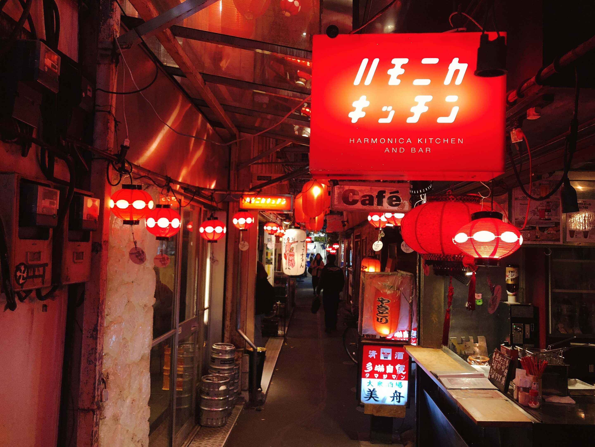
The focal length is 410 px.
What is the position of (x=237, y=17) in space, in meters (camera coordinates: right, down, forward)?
(-0.68, -2.32, 4.59)

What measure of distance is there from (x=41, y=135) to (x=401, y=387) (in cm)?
626

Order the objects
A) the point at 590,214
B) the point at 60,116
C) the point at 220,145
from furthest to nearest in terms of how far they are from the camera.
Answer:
the point at 220,145
the point at 590,214
the point at 60,116

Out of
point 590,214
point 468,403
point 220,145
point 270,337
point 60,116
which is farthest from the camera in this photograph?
point 270,337

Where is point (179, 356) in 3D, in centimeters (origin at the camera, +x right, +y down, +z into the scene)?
(-180, 202, 619)

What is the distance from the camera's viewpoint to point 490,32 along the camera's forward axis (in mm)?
2984

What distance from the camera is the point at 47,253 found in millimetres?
2756

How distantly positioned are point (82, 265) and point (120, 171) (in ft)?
2.89

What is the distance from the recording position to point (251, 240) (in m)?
9.56

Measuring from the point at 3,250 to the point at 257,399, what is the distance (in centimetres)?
677

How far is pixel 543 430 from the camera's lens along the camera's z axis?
3.65 metres

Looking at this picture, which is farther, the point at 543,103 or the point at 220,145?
the point at 220,145

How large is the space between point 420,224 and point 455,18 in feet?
8.48

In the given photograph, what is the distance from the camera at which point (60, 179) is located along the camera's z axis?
9.88 feet

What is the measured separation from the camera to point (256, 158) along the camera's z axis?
27.8 feet

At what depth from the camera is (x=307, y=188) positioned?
7402 mm

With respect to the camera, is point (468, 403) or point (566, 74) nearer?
point (566, 74)

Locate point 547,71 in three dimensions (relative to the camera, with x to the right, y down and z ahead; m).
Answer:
(1.83, -1.11, 2.97)

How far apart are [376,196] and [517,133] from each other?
7.53ft

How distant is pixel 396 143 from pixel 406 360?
5.00m

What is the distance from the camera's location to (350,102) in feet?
9.73

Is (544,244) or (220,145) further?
(220,145)

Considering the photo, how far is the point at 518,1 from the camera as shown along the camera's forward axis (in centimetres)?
395
